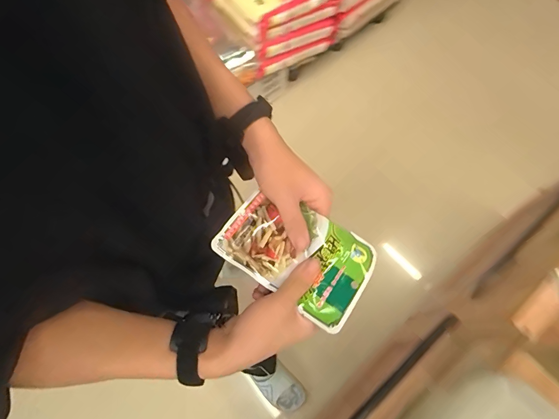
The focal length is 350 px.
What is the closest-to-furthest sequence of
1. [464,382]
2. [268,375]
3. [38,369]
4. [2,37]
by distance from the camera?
[38,369] → [2,37] → [464,382] → [268,375]

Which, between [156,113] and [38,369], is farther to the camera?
[156,113]

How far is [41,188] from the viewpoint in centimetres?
42.8

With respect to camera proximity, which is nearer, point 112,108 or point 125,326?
point 125,326

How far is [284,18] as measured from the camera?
129.6 cm

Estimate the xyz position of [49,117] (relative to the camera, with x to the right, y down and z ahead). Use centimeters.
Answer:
(-29.7, -11.9, 44.9)

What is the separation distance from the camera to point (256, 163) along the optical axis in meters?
0.368

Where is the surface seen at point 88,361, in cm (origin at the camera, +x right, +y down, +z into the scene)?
(-17.3, 13.8, 31.4)

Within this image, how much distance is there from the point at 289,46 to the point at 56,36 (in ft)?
4.124

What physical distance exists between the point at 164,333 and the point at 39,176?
0.259 metres

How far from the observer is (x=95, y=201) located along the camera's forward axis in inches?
18.29

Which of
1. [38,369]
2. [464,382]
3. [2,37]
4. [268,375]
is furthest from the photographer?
[268,375]

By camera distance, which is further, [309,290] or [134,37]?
[134,37]

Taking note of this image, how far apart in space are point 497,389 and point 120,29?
0.701 meters

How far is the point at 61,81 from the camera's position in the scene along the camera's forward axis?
45.6 centimetres

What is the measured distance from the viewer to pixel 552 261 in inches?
30.72

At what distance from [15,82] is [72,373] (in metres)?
0.354

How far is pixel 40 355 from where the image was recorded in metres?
0.308

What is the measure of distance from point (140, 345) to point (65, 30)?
402 millimetres

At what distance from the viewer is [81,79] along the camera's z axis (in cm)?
46.6

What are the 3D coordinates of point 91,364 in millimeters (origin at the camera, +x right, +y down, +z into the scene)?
(-170, 140, 314)

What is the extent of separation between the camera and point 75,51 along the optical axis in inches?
17.92

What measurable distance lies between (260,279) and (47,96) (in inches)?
14.47
